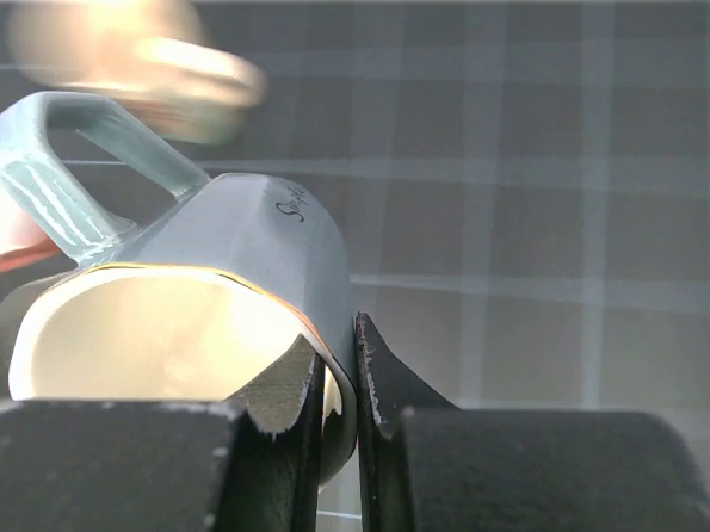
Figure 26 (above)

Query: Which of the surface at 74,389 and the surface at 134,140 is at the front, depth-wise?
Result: the surface at 74,389
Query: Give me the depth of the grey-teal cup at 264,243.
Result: 12.2 cm
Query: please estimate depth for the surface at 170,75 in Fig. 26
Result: 37.2 cm
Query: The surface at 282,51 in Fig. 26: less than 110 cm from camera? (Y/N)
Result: Y
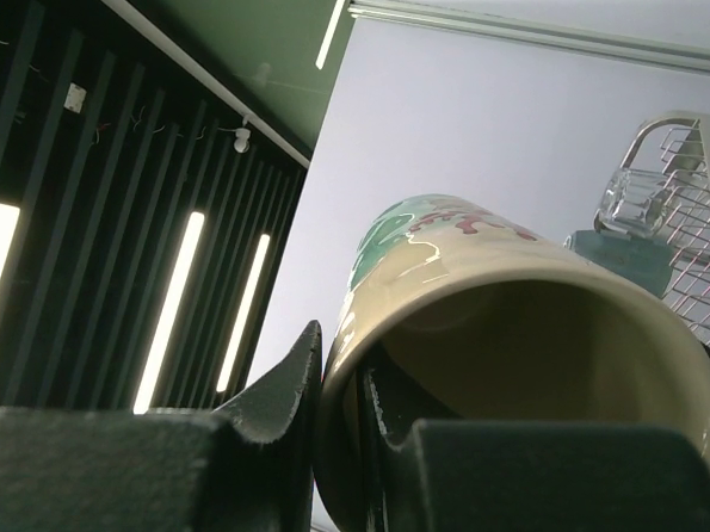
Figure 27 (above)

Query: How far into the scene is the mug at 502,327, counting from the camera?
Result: 18.7 cm
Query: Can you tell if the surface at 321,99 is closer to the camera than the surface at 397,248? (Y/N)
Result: N
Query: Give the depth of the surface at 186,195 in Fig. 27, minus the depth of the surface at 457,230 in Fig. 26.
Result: 191.3 cm
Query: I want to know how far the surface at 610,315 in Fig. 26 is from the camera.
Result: 41.9 cm
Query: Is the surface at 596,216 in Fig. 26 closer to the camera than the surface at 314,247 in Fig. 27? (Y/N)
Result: Y
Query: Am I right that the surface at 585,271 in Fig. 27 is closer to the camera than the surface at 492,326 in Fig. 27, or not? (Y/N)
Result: Y
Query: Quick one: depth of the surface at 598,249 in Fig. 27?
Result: 56.6 cm
